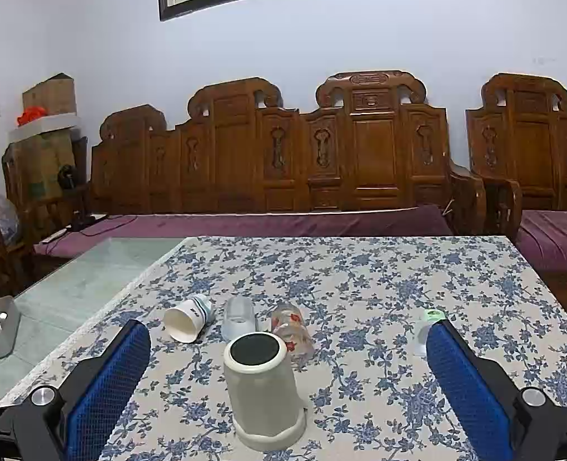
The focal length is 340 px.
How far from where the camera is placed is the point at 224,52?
64.41 inches

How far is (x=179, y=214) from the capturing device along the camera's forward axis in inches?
71.78

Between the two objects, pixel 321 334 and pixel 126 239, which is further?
pixel 126 239

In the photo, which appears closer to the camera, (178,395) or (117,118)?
(178,395)

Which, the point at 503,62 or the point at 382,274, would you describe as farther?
the point at 503,62

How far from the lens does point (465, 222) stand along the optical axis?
3.402 feet

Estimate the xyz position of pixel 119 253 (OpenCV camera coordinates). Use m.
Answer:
(-0.539, 0.074, 1.037)

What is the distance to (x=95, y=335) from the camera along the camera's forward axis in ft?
1.977

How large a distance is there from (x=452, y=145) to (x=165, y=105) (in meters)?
1.580

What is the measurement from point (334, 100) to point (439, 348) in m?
1.611

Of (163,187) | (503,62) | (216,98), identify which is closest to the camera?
(503,62)

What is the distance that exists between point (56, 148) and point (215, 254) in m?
1.672

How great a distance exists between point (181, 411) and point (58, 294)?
2.003ft

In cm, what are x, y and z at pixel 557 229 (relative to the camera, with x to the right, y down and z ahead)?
(106.1, -0.2, 101.7)

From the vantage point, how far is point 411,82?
4.638 ft

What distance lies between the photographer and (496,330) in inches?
19.36

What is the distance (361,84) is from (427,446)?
1513 millimetres

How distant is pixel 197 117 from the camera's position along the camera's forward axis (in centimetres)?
176.3

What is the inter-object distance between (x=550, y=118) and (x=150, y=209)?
2.237m

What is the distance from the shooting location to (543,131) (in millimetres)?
1248

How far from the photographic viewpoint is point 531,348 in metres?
0.427

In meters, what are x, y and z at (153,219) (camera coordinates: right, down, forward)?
(-0.717, -0.062, 1.790)

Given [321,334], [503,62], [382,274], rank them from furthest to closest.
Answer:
[503,62], [382,274], [321,334]
